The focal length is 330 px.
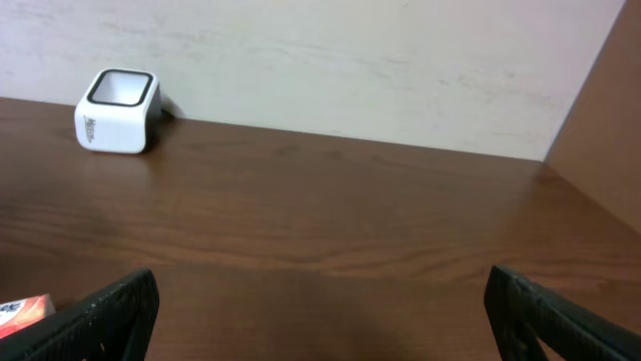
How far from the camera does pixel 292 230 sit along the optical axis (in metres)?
0.368

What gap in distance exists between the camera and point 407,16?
0.514 meters

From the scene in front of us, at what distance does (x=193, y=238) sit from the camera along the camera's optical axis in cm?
33.5

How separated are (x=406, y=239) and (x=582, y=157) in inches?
16.78

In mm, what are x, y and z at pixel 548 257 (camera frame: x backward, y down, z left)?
(-394, 95, -283)

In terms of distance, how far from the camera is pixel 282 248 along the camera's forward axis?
341 millimetres

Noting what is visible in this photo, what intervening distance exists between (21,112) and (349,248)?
1.826ft

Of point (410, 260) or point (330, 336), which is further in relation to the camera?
point (410, 260)

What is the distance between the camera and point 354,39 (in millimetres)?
527

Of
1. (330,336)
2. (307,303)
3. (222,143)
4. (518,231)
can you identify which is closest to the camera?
(330,336)

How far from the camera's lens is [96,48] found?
20.28 inches

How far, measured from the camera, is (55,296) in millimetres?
258

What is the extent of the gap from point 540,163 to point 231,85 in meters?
0.617

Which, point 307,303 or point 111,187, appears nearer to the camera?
point 307,303

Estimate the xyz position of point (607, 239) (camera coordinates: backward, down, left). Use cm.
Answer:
(-44.7, 8.3, -40.3)

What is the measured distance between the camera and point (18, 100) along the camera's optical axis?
1.793ft

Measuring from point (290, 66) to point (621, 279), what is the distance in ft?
1.742

